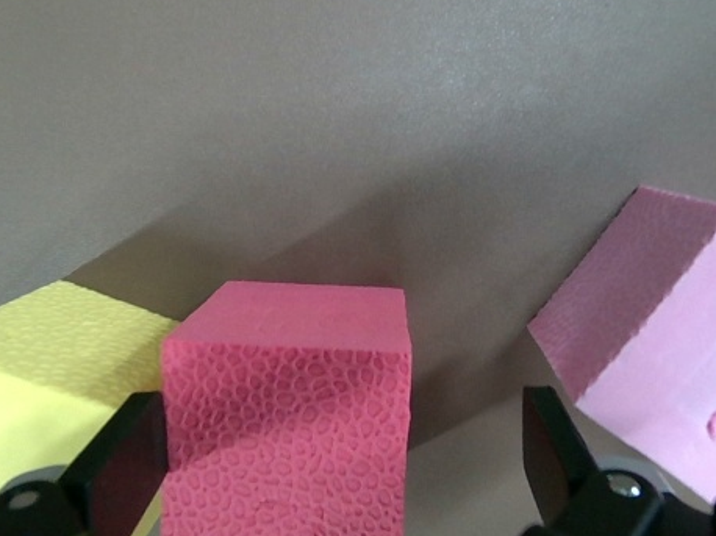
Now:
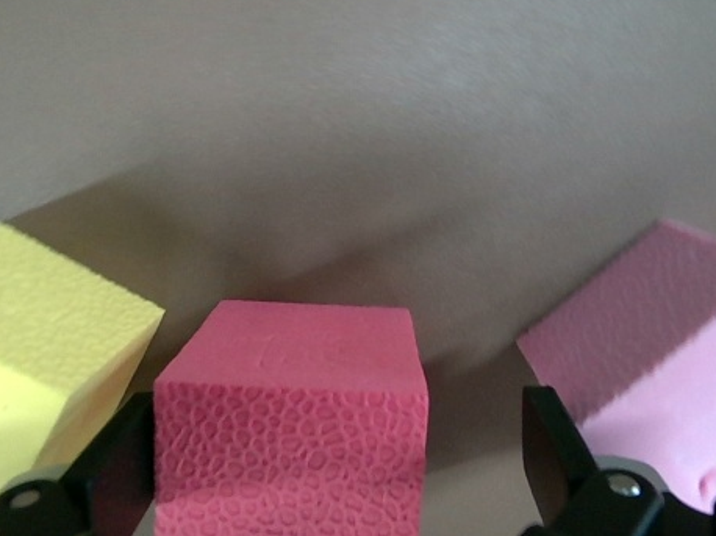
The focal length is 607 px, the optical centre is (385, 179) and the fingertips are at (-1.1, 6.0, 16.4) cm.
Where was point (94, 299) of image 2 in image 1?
[155, 334]
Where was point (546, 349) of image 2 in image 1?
[551, 328]
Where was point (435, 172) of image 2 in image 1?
[447, 169]
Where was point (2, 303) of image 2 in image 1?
[77, 348]
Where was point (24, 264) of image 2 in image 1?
[89, 313]
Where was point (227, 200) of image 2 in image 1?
[262, 227]
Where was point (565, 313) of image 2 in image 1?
[564, 290]
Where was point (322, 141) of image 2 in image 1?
[340, 157]
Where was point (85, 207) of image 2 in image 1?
[135, 253]
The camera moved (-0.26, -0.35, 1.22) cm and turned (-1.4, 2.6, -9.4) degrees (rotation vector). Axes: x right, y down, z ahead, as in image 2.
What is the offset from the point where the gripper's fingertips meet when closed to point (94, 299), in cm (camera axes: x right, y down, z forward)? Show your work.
Same point in image 1: (155, 334)
Lens distortion: small
With the camera's turn undone = (155, 334) rotated by (1.4, -2.6, 9.4) degrees = (103, 279)
Disparity in y = 279 − 299 = -20 px
Pixels from centre = 279 − 179 = 100 px
Depth = (focal length × move down − pixels from centre × move ahead) ÷ disparity = (607 × (-0.35) − 100 × 1.22) ÷ (-20) = (-212.45 − 122) ÷ (-20) = -334.45 ÷ (-20) = 16.7 cm
Right of the camera = (x − centre x) × depth ÷ focal length = (94 − 385) × 16.7 ÷ 607 = -8.0 cm
Down from the camera = (y − centre y) × depth ÷ focal length = (299 − 179) × 16.7 ÷ 607 = 3.3 cm
Offset = (right, down, depth) − fingertips = (-8.0, 3.3, 16.7) − (-1.1, 6.0, 16.4) = (-6.9, -2.7, 0.3) cm
Is that point where the fingertips would close? no
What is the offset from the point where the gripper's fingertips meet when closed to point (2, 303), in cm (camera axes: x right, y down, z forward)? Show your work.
Same point in image 1: (77, 348)
Lens distortion: small
With the camera's turn undone = (77, 348) rotated by (1.4, -2.6, 9.4) degrees = (20, 281)
Disparity in y = 281 − 303 = -22 px
Pixels from centre = 281 − 179 = 102 px
Depth = (focal length × move down − pixels from centre × move ahead) ÷ disparity = (607 × (-0.35) − 102 × 1.22) ÷ (-22) = (-212.45 − 124.44) ÷ (-22) = -336.89 ÷ (-22) = 15.3 cm
Right of the camera ≈ -9.8 cm
Down from the camera ≈ 3.2 cm
Offset = (right, down, depth) − fingertips = (-9.8, 3.2, 15.3) − (-1.1, 6.0, 16.4) = (-8.7, -2.8, -1.1) cm
Is that point where the fingertips would close? no
